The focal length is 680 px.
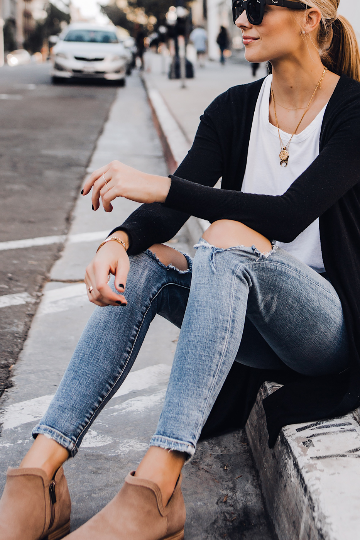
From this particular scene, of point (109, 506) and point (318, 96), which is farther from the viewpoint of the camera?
point (318, 96)

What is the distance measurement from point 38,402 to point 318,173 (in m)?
1.34

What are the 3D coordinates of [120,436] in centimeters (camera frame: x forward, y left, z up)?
(235, 21, -57)

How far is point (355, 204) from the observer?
82.7 inches

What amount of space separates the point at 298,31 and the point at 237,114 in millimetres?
338

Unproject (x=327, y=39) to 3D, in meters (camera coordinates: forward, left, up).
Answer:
(2.26, -0.49, 0.76)

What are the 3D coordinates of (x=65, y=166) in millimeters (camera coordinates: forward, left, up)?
(7364, 1235, 1122)

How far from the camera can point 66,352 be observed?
3.03m

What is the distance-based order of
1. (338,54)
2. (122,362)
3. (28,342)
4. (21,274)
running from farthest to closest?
1. (21,274)
2. (28,342)
3. (338,54)
4. (122,362)

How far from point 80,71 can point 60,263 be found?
46.2ft

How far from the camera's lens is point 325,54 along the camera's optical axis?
231cm

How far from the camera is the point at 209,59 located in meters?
39.6

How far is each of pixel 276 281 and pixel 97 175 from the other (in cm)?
65

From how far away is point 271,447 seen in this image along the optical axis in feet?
6.43

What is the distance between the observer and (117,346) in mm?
1962

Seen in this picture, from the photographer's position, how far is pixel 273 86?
2.35 metres

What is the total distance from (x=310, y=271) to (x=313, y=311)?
121mm

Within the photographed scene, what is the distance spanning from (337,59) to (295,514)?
1493 millimetres

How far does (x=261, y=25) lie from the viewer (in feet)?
7.19

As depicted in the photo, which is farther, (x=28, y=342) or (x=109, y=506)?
(x=28, y=342)

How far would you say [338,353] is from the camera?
202 centimetres

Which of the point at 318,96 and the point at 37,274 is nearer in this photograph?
the point at 318,96

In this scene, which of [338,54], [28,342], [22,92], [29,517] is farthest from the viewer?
[22,92]
